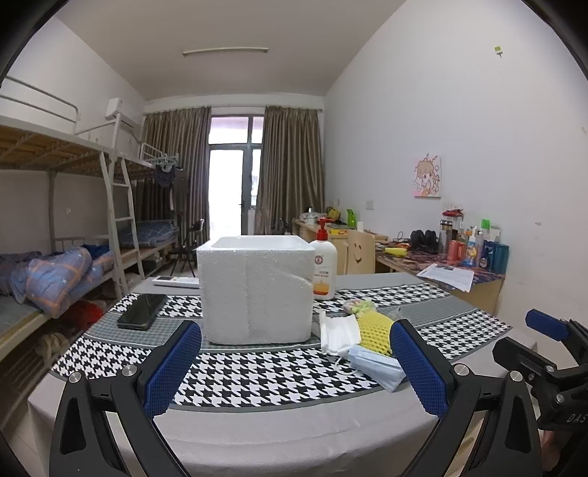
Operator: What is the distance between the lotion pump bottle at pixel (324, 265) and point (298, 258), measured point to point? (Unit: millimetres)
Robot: ~214 mm
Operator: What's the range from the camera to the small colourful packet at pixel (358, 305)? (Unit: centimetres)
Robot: Around 45.2 cm.
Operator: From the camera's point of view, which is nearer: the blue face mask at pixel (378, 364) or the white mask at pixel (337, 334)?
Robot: Going with the blue face mask.
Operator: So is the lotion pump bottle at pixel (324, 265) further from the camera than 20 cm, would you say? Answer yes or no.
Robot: Yes
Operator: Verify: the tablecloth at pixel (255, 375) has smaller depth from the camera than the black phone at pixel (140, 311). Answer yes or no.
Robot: Yes
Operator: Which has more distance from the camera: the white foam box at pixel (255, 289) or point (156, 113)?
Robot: Point (156, 113), by depth.
